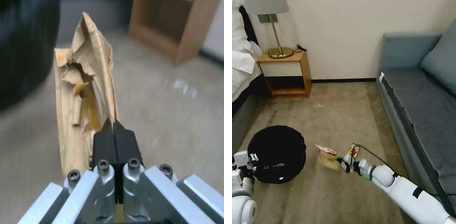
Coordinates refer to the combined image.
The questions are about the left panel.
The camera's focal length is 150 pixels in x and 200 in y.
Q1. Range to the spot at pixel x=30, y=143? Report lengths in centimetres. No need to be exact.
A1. 43 centimetres

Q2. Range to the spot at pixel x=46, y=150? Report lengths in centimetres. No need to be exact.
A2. 42 centimetres

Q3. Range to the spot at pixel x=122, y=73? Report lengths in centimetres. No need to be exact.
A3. 78 centimetres

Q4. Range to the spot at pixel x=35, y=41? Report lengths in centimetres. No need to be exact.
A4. 22 centimetres

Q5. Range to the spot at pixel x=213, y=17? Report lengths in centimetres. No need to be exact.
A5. 99 centimetres

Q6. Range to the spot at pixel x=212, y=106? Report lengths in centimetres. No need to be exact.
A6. 72 centimetres

